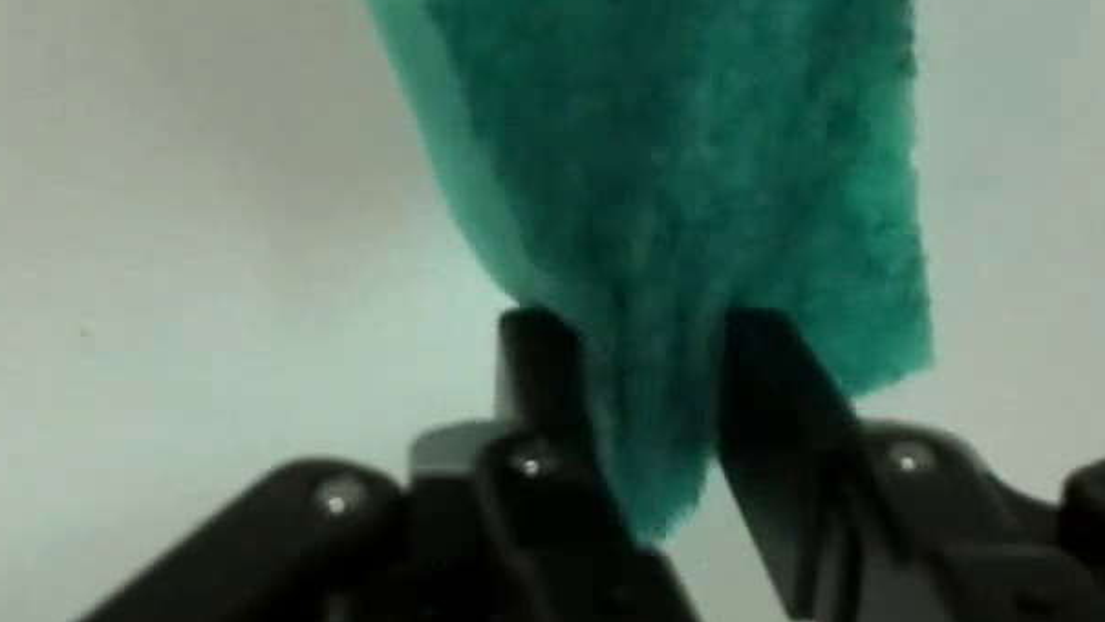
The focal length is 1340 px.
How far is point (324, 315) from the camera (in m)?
0.23
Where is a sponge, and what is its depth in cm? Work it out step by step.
Location: (683, 50)
Endpoints: (475, 253), (915, 55)
Span in the image = √((915 − 475)² + (253 − 55)²) = 482 px
Real span ≈ 5.7 cm
Depth = focal length × real span / span in the image = 1340 × 5.7 / 482 = 15.8 cm
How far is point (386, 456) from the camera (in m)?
0.24
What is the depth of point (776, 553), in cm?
14.7
